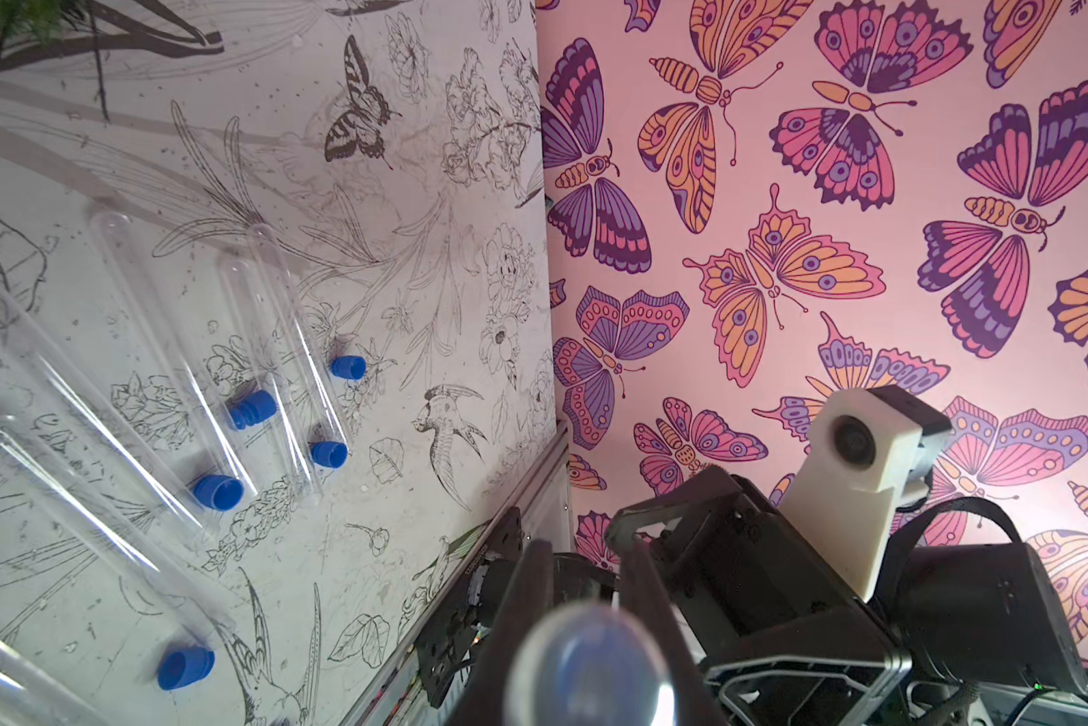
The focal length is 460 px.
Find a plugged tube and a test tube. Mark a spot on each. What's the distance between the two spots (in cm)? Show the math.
Plugged tube: at (244, 283), depth ≈ 25.7 cm
Test tube: at (112, 226), depth ≈ 19.9 cm
Gap across the image ≈ 2.5 cm
Depth gap = 25.7 - 19.9 = 5.8 cm
Straight-line distance = sqrt(gap across the image^2 + depth gap^2) = sqrt(2.5^2 + 5.8^2) = 6.3 cm
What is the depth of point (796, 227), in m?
0.62
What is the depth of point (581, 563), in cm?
39.7
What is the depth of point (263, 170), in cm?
27.1
